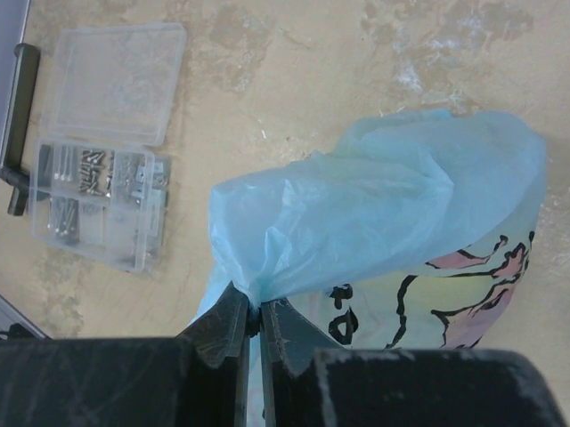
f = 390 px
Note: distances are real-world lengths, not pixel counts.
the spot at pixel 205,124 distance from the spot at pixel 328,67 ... 0.141 metres
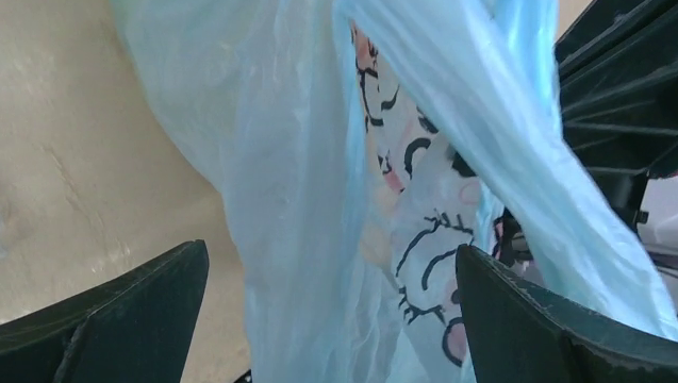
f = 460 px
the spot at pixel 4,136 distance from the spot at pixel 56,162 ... 0.028 metres
